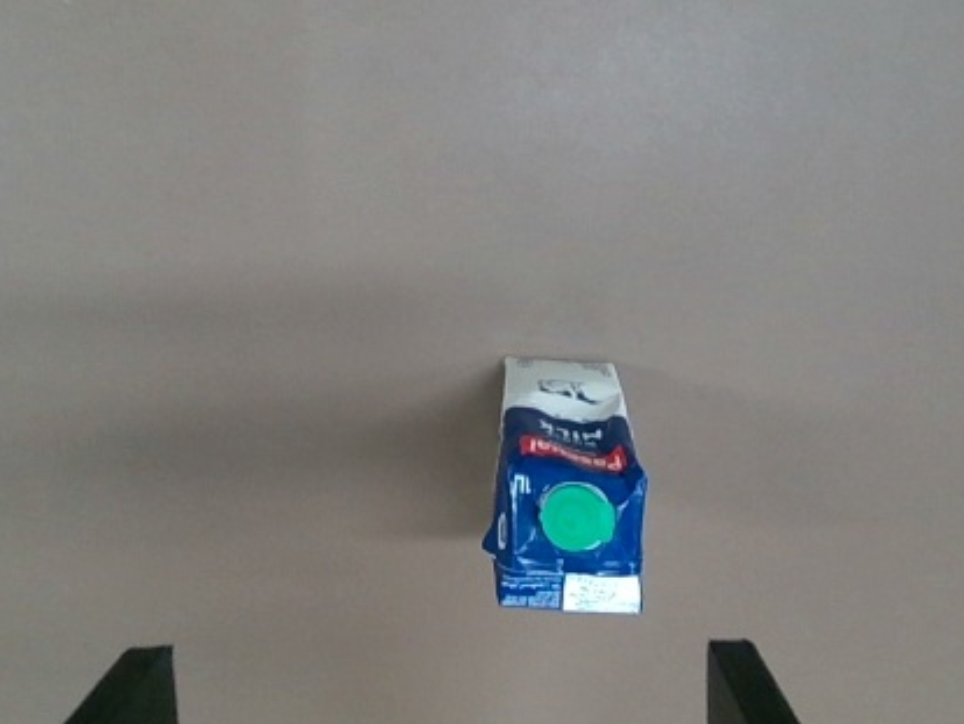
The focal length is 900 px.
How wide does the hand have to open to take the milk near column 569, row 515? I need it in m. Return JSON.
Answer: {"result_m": 0.073}
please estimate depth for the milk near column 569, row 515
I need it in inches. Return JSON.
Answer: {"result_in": 16.8}
